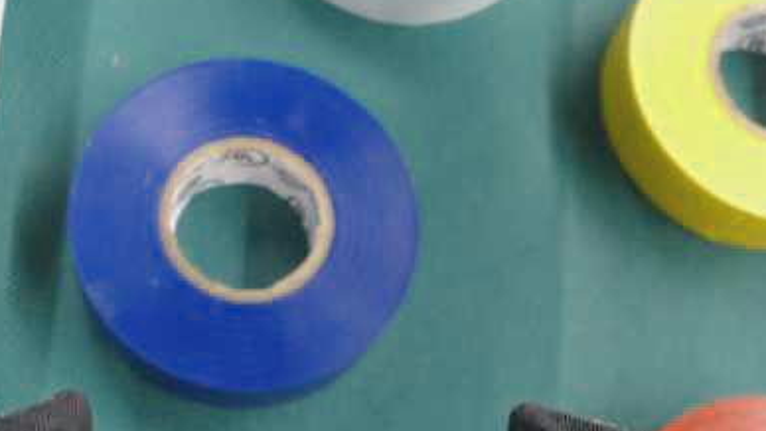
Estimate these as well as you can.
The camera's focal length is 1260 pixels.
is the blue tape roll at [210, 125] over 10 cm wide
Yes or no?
no
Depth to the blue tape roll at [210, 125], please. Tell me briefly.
The distance from the camera to the blue tape roll at [210, 125] is 0.270 m.
